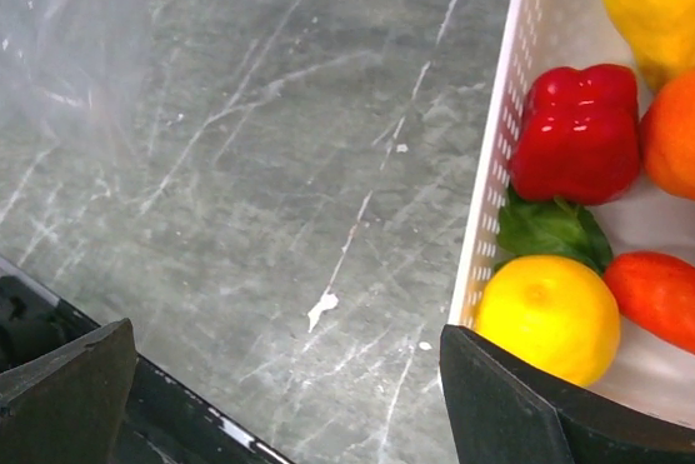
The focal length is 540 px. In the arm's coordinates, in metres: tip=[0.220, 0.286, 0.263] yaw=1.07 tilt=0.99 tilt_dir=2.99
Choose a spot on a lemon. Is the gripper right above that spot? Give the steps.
Lemon: at (546, 312)
Going straight down, the gripper lands at: (471, 306)
Offset right in the image: about 0.053 m
Offset up in the image: about 0.001 m
Image right, in the arm's axes = (cos(yaw), sin(yaw)) = (cos(1.07), sin(1.07)) = (0.480, 0.877)
Image up, in the arm's axes = (-sin(yaw), cos(yaw)) = (-0.877, 0.480)
Move = offset right * image right + offset up * image up = 0.053 * (0.480, 0.877) + 0.001 * (-0.877, 0.480) = (0.025, 0.047) m
New position = tip + move = (0.220, 0.286) + (0.025, 0.047) = (0.245, 0.333) m
Length of the move = sqrt(0.025^2 + 0.047^2) = 0.053 m
Lined up (within 0.02 m)? 0.053 >= 0.02, so no
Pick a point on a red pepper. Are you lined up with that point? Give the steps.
Red pepper: at (576, 159)
Going straight down, the gripper lands at: (471, 306)
Offset right in the image: about 0.068 m
Offset up in the image: about 0.078 m
Image right, in the arm's axes = (cos(yaw), sin(yaw)) = (cos(1.07), sin(1.07)) = (0.480, 0.877)
Image up, in the arm's axes = (-sin(yaw), cos(yaw)) = (-0.877, 0.480)
Move = offset right * image right + offset up * image up = 0.068 * (0.480, 0.877) + 0.078 * (-0.877, 0.480) = (-0.036, 0.097) m
New position = tip + move = (0.220, 0.286) + (-0.036, 0.097) = (0.184, 0.383) m
Length of the move = sqrt((-0.036)^2 + 0.097^2) = 0.103 m
Lined up (within 0.02 m)? 0.103 >= 0.02, so no
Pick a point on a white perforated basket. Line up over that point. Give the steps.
White perforated basket: at (668, 384)
Going straight down, the gripper lands at: (471, 306)
Offset right in the image: about 0.113 m
Offset up in the image: about -0.044 m
Image right, in the arm's axes = (cos(yaw), sin(yaw)) = (cos(1.07), sin(1.07)) = (0.480, 0.877)
Image up, in the arm's axes = (-sin(yaw), cos(yaw)) = (-0.877, 0.480)
Move = offset right * image right + offset up * image up = 0.113 * (0.480, 0.877) + (-0.044) * (-0.877, 0.480) = (0.093, 0.078) m
New position = tip + move = (0.220, 0.286) + (0.093, 0.078) = (0.313, 0.364) m
Length of the move = sqrt(0.093^2 + 0.078^2) = 0.121 m
Lined up already (within 0.02 m)? 0.121 >= 0.02, so no
